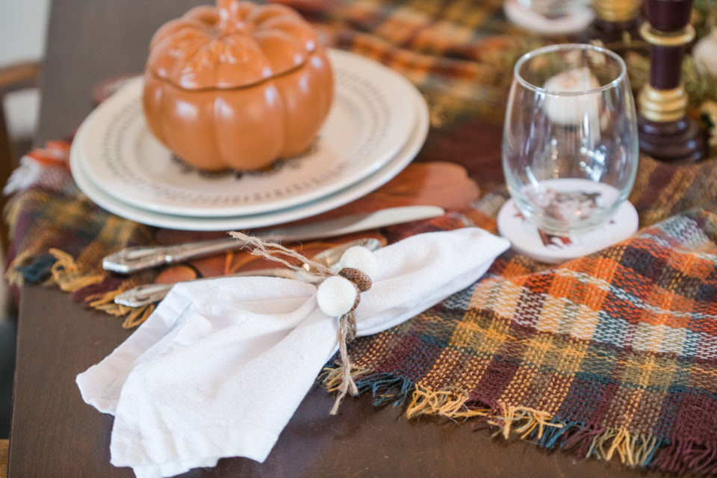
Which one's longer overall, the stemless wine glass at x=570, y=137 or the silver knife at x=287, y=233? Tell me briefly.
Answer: The silver knife is physically larger.
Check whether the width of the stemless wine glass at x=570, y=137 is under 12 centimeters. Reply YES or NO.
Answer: YES
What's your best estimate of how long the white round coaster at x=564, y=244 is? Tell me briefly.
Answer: I'd guess 9.1 centimeters.
